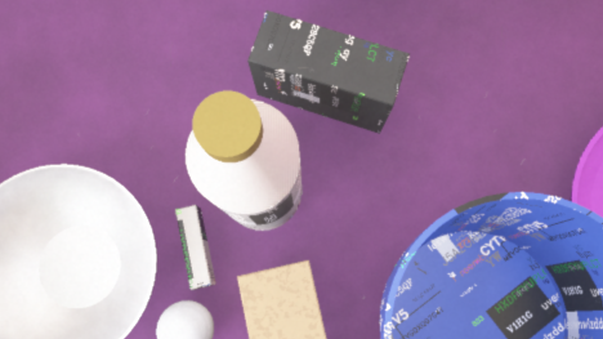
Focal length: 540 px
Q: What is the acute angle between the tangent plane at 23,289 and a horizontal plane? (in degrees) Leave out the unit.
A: 35
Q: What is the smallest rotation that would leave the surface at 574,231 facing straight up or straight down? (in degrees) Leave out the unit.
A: 85
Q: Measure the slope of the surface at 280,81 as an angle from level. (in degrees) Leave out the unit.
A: 90
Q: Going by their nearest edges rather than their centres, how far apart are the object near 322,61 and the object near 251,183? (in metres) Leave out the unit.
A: 0.042
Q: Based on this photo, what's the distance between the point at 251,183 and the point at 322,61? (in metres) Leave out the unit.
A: 0.131
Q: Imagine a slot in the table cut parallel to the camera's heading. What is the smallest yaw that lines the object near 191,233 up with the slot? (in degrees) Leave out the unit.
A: 10
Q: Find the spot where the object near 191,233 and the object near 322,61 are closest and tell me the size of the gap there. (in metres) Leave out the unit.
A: 0.101
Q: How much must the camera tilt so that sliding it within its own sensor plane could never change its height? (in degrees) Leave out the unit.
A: 11
